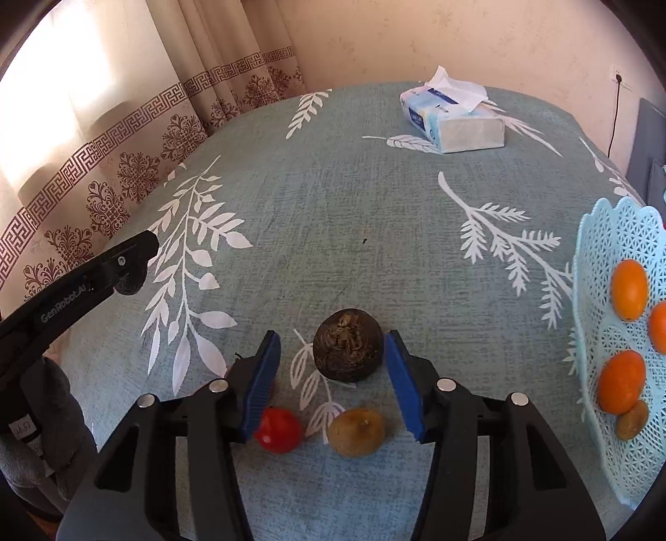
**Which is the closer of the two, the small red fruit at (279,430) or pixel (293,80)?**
the small red fruit at (279,430)

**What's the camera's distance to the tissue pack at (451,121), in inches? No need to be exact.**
8 inches

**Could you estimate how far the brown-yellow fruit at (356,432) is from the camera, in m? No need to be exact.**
0.10 meters

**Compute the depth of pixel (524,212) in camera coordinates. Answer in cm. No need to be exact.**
17 centimeters

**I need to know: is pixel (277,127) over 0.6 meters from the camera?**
no

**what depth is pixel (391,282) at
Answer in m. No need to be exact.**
0.17 meters

